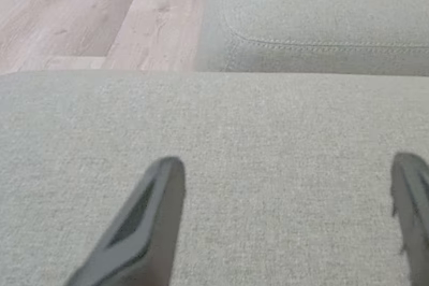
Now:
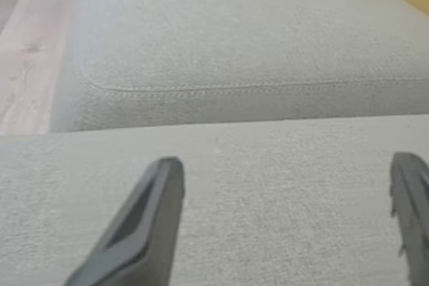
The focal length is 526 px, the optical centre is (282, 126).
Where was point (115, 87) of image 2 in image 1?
[258, 38]
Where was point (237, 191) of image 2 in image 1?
[380, 127]
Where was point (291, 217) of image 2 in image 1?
out of view
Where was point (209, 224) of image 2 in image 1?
[357, 149]
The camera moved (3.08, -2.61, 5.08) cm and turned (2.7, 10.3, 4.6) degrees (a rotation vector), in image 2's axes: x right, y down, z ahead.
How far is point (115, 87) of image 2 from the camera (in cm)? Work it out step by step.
Match in image 1: (258, 38)
Lens distortion: small
With the camera's turn undone = (258, 38) rotated by (-2.7, -10.3, -4.6) degrees = (156, 67)
Disparity in x = 156 − 115 = 41 px
Pixels from centre = 156 − 282 = -126 px
Depth = (focal length × move right − pixels from centre × move ahead) ÷ disparity = (526 × 3.08 − (-126) × 5.08) ÷ 41 = (1620.08 − (-640.08)) ÷ 41 = 2260.16 ÷ 41 = 55.1 cm
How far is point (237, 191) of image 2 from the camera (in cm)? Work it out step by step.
Match in image 1: (380, 127)
Lens distortion: small
With the camera's turn undone = (380, 127) rotated by (-2.7, -10.3, -4.6) degrees = (285, 148)
Disparity in x = 285 − 237 = 48 px
Pixels from centre = 285 − 282 = 3 px
Depth = (focal length × move right − pixels from centre × move ahead) ÷ disparity = (526 × 3.08 − 3 × 5.08) ÷ 48 = (1620.08 − 15.24) ÷ 48 = 1604.84 ÷ 48 = 33.4 cm
